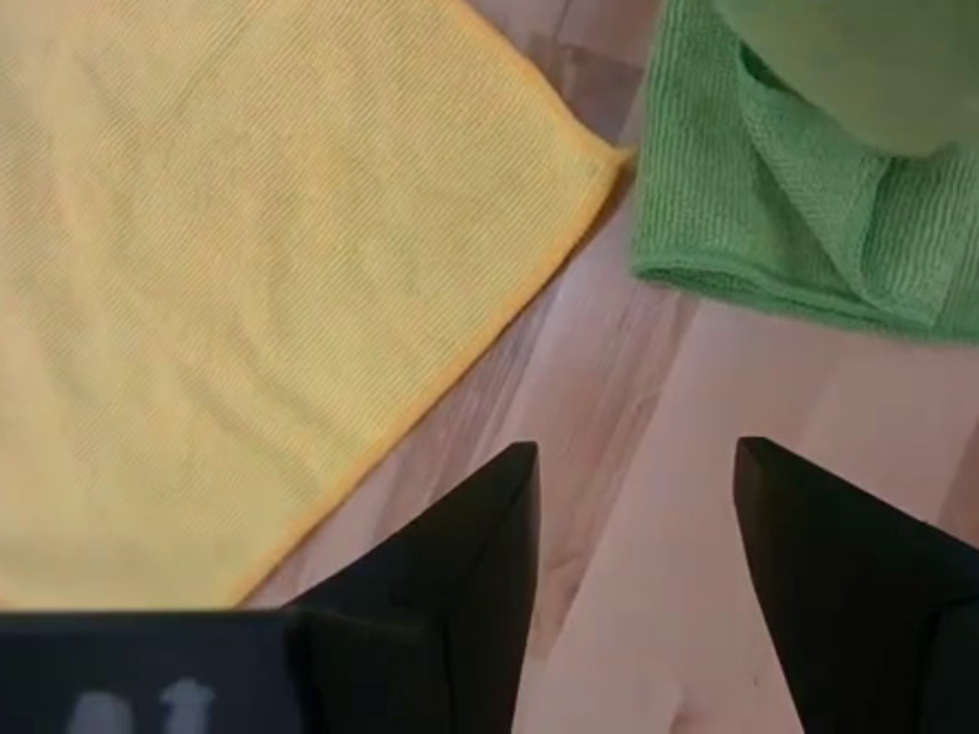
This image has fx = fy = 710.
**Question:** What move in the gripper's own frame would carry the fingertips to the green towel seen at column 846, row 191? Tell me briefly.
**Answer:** You'd move 2.8 inches right, 1.1 inches up and 4.5 inches forward.

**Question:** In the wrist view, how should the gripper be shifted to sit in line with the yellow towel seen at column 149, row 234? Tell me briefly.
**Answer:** Go 6.6 inches left and 0.2 inches up.

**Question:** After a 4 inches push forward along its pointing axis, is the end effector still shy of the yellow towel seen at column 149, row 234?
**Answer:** yes

